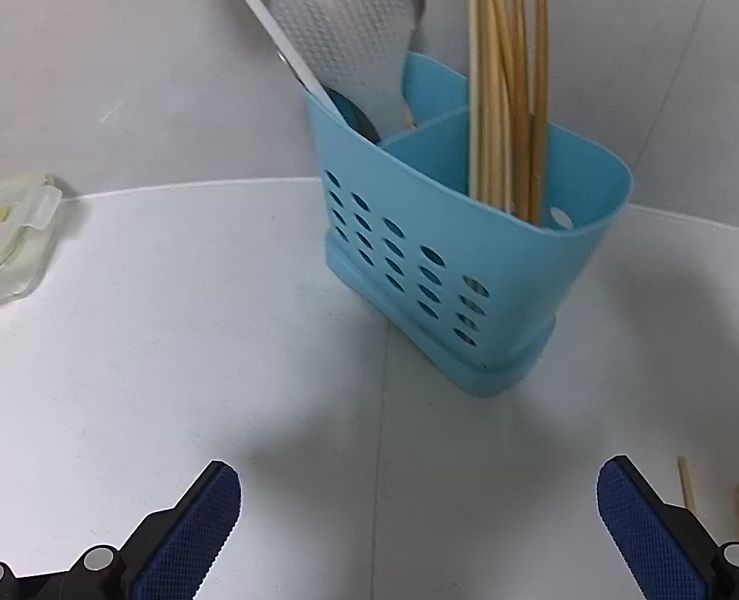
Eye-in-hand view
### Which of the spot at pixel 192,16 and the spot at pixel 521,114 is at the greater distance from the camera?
The spot at pixel 192,16 is farther.

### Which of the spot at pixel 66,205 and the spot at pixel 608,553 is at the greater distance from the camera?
The spot at pixel 66,205 is farther.

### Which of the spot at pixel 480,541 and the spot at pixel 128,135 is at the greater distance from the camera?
The spot at pixel 128,135 is farther.

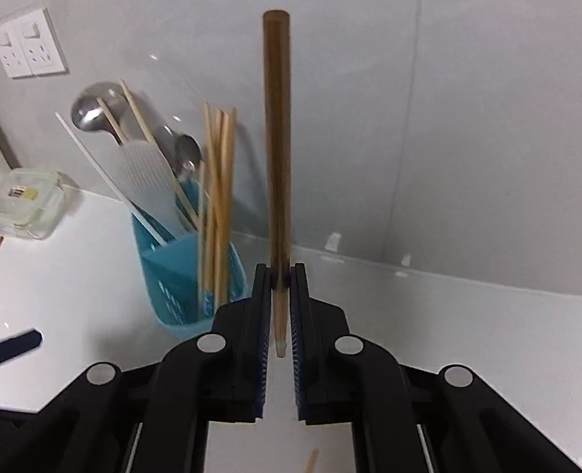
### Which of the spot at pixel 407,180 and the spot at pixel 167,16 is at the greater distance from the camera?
The spot at pixel 407,180 is farther.

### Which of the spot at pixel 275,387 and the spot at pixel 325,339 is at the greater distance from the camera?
The spot at pixel 275,387 is farther.

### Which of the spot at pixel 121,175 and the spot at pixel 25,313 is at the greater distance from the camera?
The spot at pixel 25,313 is farther.

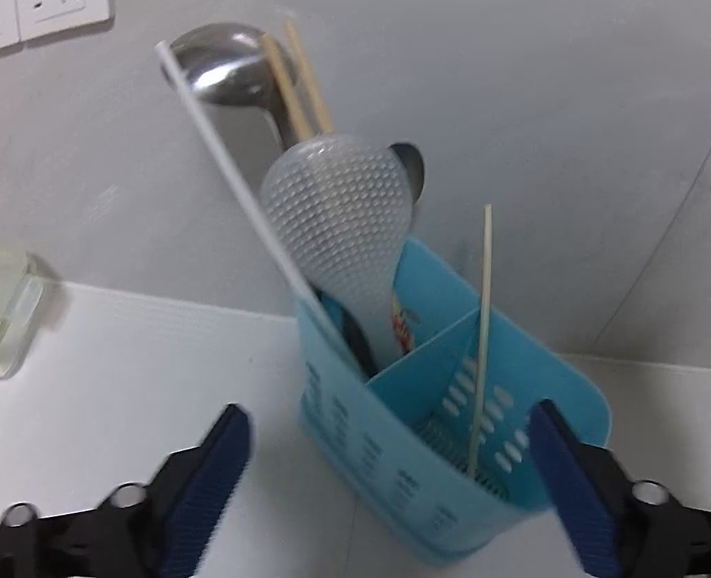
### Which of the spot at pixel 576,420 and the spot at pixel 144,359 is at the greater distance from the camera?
The spot at pixel 144,359 is farther.

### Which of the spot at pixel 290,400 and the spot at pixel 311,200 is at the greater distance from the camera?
The spot at pixel 290,400 is farther.

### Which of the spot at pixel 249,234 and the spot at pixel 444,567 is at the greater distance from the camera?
The spot at pixel 249,234 is farther.

